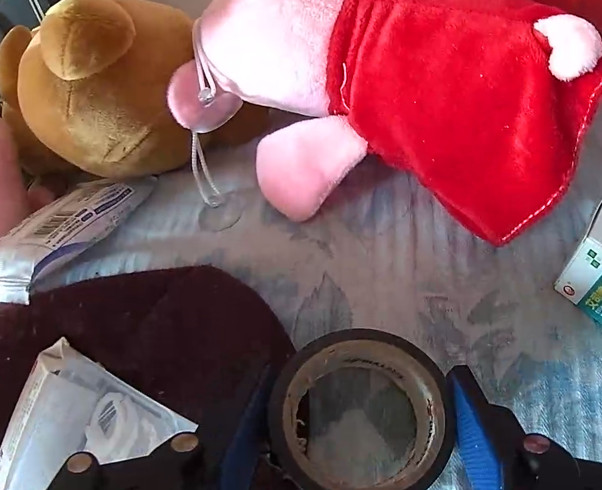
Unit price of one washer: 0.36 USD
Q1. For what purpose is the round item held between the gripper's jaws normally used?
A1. It is normally used for binding, sealing or insulating things with adhesive tape.

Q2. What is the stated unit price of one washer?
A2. 0.36 USD

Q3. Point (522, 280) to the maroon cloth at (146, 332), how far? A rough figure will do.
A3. The distance is about 15 cm.

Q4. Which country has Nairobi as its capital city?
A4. Kenya

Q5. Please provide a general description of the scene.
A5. A gripper is positioned around a roll of black tape above a pale blue patterned fabric surface. Plush toys, one brown and one pink and red, lie at the top of the view. A dark cloth, a white package with a clear window and other small packaged items are also visible.

